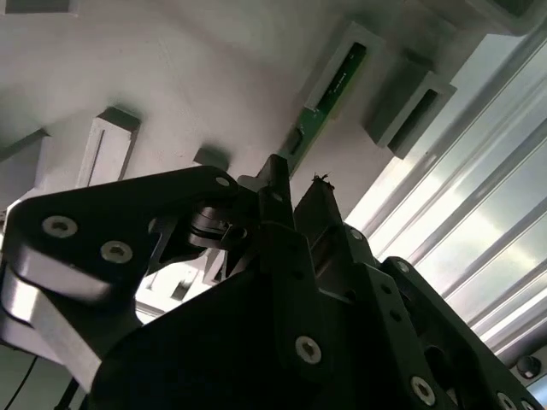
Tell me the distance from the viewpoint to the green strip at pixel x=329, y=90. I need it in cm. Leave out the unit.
14
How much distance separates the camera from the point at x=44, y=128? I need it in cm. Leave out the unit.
16
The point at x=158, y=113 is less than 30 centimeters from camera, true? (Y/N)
Y
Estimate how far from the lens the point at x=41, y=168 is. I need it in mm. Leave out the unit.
175
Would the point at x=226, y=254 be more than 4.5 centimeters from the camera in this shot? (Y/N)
Y
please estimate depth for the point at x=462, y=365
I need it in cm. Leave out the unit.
9
